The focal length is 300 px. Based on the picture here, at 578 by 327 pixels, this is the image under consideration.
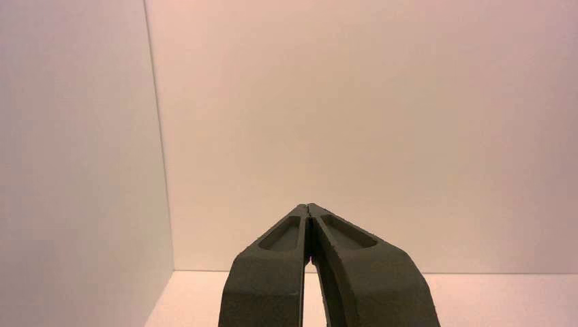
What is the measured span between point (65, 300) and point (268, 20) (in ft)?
1.681

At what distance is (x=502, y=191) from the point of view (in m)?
0.602

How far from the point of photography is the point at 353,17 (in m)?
0.509

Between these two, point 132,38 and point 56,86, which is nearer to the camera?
point 56,86

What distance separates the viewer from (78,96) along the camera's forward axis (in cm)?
37.6

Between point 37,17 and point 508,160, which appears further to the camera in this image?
point 508,160

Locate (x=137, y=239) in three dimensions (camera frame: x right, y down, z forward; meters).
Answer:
(-0.267, 0.134, 0.520)

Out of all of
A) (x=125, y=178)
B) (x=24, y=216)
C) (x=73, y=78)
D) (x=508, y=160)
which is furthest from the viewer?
(x=508, y=160)

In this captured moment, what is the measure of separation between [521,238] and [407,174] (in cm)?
30.4

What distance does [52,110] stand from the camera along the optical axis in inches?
13.25

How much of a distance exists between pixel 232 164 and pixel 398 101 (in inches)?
13.62

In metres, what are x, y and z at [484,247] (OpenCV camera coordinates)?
(0.436, 0.186, 0.646)

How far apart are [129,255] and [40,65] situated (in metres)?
0.320

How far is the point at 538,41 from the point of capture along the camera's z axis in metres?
0.512

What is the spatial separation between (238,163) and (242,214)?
4.67 inches

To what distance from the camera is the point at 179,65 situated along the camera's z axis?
21.52 inches

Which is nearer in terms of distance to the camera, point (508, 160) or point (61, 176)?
point (61, 176)

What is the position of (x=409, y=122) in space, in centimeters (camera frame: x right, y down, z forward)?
(23.3, -7.9, 56.4)

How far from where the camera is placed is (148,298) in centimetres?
56.5

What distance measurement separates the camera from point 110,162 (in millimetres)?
442

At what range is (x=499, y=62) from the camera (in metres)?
0.524

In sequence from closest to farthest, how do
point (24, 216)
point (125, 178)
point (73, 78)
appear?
point (24, 216)
point (73, 78)
point (125, 178)

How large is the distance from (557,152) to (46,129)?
2.746 ft
